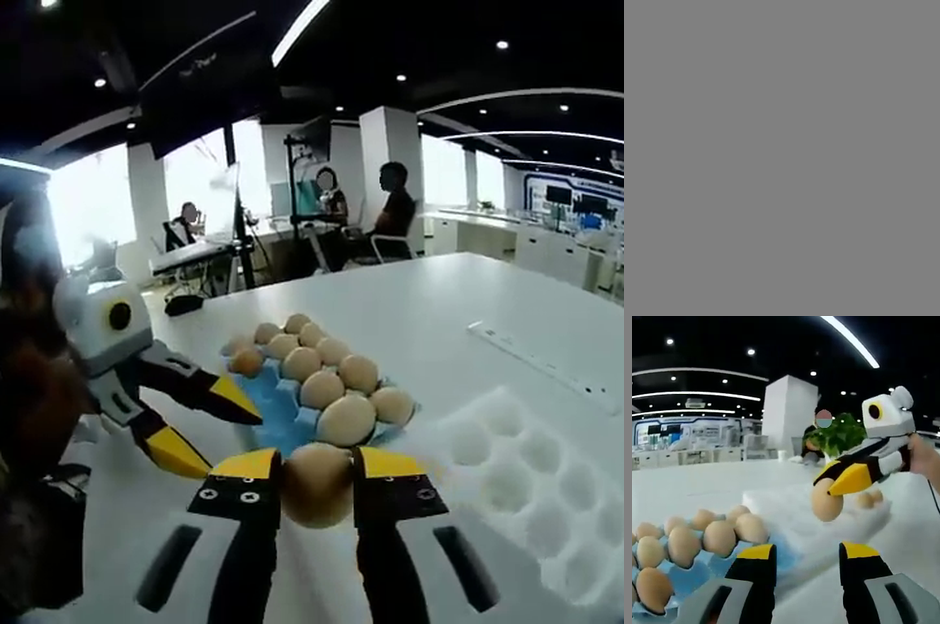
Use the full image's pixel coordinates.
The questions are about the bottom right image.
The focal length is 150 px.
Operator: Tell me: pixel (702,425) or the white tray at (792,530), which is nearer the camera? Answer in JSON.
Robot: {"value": "white tray at (792,530)"}
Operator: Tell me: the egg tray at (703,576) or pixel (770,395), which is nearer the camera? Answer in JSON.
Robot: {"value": "egg tray at (703,576)"}
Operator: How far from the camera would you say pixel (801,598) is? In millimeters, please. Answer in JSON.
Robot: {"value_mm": 115}
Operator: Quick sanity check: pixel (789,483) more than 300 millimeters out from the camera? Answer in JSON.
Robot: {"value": true}
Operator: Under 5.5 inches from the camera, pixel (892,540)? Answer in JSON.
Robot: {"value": false}
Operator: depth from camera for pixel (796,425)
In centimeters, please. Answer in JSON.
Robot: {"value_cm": 351.2}
